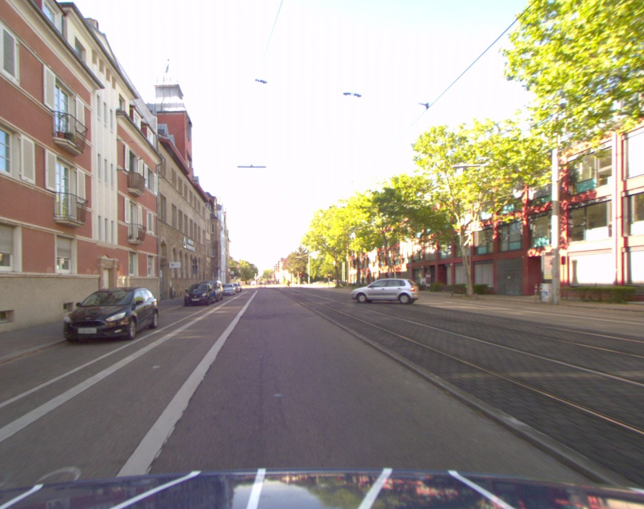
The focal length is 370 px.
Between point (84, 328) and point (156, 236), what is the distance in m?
19.3

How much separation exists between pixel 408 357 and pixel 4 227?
12286 millimetres

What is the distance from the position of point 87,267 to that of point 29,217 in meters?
4.54

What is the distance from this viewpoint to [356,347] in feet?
29.8

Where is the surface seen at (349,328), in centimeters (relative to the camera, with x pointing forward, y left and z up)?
(1204, -76, -236)

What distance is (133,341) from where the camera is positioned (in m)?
9.56

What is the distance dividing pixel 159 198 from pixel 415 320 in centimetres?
2189

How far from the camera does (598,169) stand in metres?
26.5

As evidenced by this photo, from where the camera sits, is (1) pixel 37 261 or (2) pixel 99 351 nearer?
(2) pixel 99 351

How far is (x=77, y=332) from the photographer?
8322mm

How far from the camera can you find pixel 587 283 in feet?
87.9

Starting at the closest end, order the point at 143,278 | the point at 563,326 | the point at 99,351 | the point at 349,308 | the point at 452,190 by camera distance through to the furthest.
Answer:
the point at 99,351
the point at 563,326
the point at 349,308
the point at 143,278
the point at 452,190

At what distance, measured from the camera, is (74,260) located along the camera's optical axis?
14.5 m

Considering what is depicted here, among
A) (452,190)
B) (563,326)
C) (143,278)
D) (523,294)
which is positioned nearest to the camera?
(563,326)

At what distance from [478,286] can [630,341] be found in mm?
26081

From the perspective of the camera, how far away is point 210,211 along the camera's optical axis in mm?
54717

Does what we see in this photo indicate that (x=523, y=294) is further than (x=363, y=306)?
Yes

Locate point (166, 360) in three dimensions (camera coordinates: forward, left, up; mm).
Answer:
(7429, 3377, -2273)

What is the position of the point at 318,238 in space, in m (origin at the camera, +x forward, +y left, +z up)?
(75.34, 1.36, 2.95)

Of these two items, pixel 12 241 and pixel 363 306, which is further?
pixel 363 306

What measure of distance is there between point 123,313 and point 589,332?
1335 cm

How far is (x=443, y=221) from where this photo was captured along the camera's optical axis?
106 ft

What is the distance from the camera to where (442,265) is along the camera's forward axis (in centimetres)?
4660
